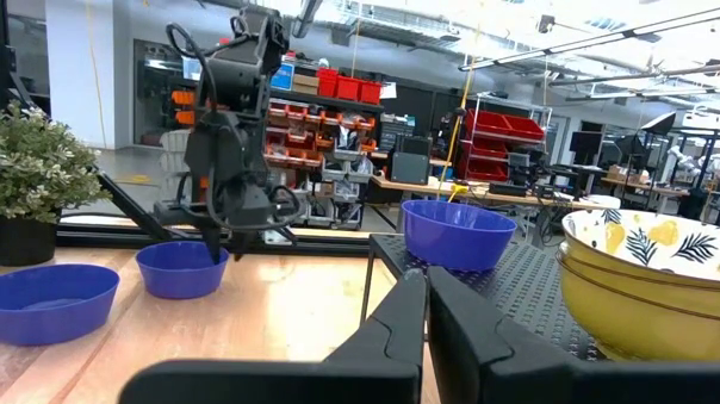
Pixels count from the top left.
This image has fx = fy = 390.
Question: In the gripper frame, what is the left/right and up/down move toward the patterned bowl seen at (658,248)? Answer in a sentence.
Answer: To center the patterned bowl seen at (658,248) on the tool axis, the gripper moves 18.5 centimeters to the right and 6.1 centimeters down.

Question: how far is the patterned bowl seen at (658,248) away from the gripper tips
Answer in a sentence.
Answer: The patterned bowl seen at (658,248) is 24.6 centimeters away.

